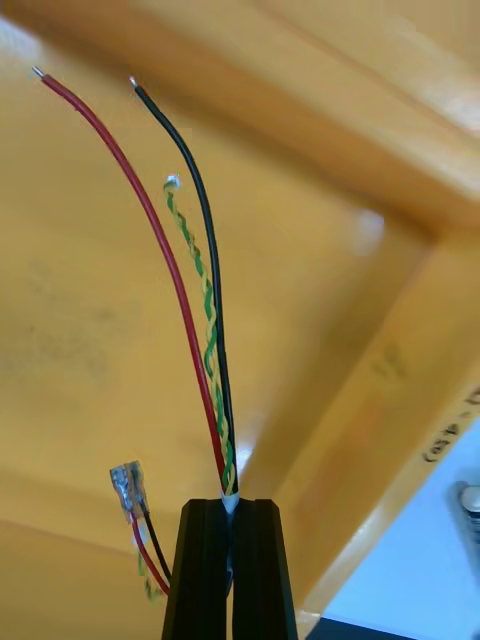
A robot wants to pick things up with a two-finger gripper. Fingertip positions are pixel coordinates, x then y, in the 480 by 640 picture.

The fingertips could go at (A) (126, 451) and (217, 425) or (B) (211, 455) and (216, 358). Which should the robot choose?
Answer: B

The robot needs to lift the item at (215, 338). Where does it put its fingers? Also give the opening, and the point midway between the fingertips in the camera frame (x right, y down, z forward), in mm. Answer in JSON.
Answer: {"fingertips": [[191, 403], [246, 396]], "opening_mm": 26, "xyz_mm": [-6, 37, 184]}

